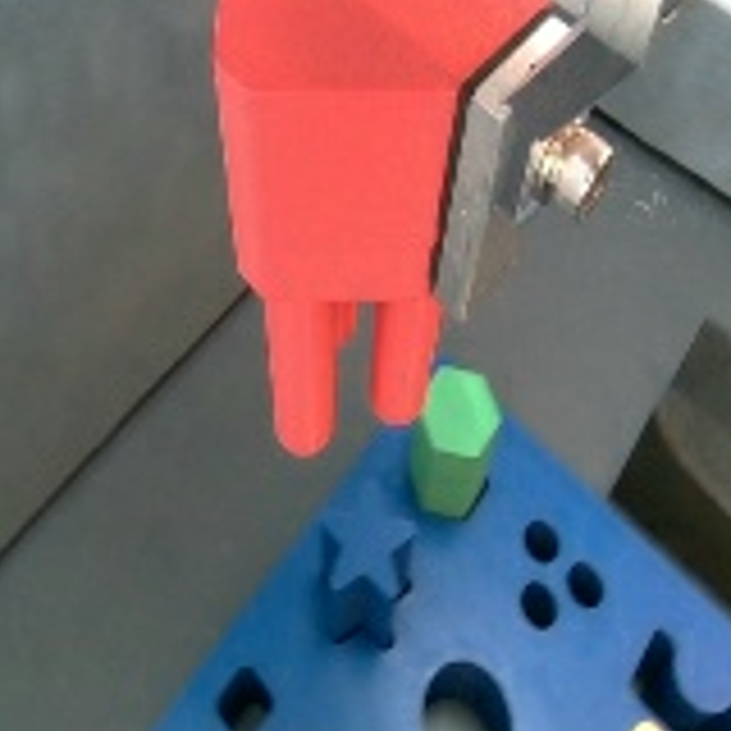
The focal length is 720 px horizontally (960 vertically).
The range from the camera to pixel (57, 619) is 405 mm.
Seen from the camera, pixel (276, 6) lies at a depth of 117 mm.
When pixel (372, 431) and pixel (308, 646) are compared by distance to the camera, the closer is pixel (308, 646).
